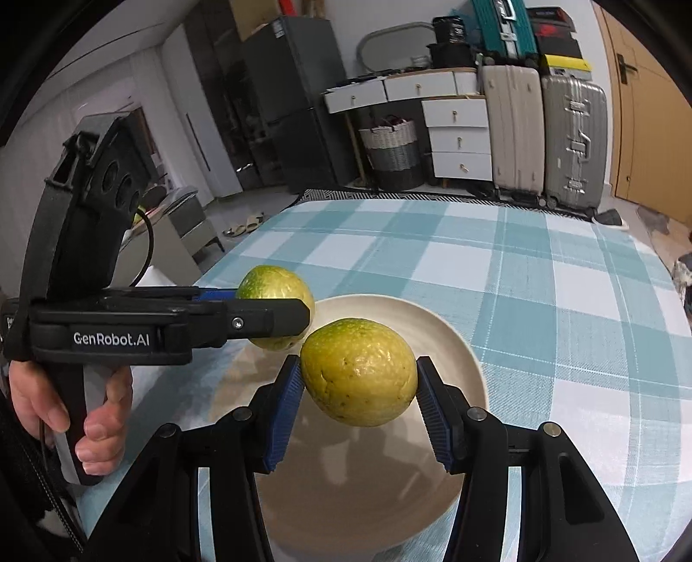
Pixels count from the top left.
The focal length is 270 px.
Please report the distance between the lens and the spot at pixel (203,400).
21.2 centimeters
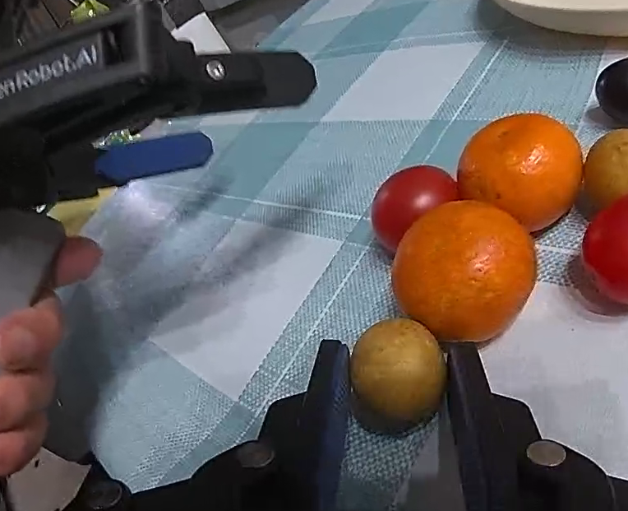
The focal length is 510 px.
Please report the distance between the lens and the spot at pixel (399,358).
11.7 centimeters
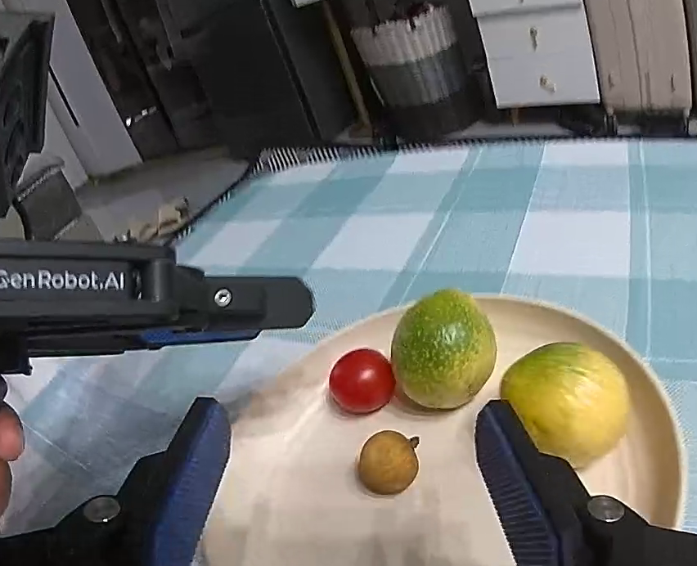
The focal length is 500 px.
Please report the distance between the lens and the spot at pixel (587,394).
16.3 centimeters
